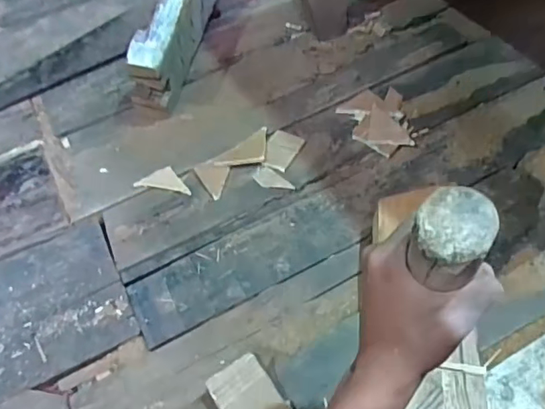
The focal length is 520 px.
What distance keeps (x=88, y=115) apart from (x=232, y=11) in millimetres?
340

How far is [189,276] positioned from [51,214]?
0.225m

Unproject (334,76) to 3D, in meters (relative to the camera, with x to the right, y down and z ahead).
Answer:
(0.103, -0.213, 0.860)

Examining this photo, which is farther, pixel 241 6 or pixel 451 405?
pixel 241 6

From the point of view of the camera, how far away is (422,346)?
0.324 metres

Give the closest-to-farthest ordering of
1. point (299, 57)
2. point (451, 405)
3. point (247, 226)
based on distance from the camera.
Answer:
point (451, 405) < point (247, 226) < point (299, 57)

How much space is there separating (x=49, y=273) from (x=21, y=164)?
209 millimetres

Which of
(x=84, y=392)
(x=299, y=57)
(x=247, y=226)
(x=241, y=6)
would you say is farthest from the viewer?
(x=241, y=6)

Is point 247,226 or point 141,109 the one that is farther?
point 141,109

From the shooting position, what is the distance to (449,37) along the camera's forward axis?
0.899 m

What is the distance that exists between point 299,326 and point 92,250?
0.297 meters

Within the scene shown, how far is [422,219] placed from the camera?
0.971ft

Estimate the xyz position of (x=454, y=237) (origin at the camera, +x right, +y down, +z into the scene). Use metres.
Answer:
(0.101, 0.018, 0.286)

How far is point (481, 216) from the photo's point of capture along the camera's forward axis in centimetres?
29.4

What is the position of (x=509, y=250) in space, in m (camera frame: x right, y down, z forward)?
(0.296, 0.057, 0.648)

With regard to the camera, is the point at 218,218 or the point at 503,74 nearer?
the point at 218,218

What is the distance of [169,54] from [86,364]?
44.4cm

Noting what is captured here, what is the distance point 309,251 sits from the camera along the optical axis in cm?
67.6

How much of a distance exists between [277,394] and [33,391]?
28.7 cm

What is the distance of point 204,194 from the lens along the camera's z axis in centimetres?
73.7

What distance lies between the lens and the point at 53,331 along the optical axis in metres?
0.638

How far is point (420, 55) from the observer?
839 mm

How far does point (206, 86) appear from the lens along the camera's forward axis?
861 millimetres
